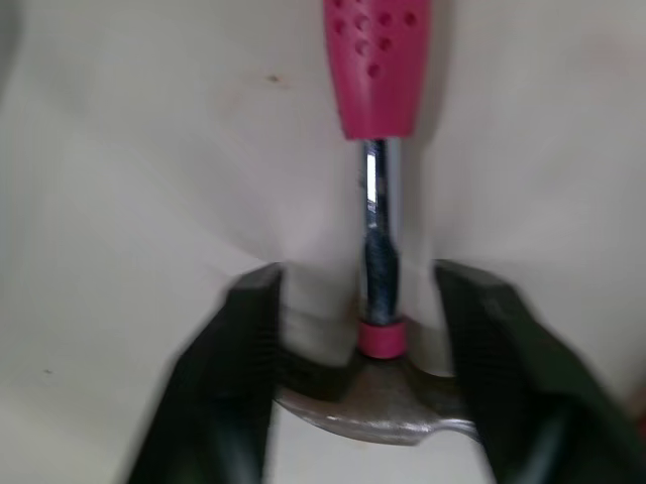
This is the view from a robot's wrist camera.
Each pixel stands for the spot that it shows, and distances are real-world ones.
the spot at x=246, y=61 / the spot at x=397, y=180 distance ... 1.6 inches
the spot at x=430, y=429 observed depth ... 3.9 inches
the spot at x=277, y=280 z-depth ... 3.7 inches
the spot at x=246, y=61 camera distance ... 3.2 inches
